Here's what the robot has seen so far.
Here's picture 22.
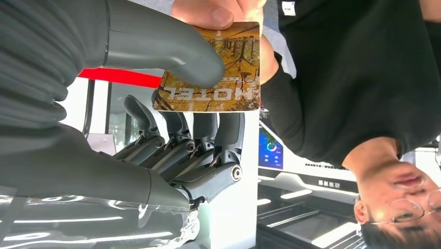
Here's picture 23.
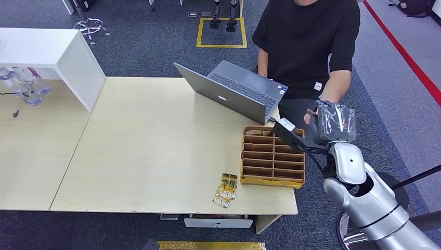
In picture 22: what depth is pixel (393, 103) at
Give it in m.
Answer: Depth: 0.461 m.
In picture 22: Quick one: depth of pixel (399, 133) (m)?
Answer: Pixel (399, 133) sits about 0.465 m away.
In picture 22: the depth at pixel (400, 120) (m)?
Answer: 0.461 m.
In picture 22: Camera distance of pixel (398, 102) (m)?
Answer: It's roughly 0.459 m from the lens.
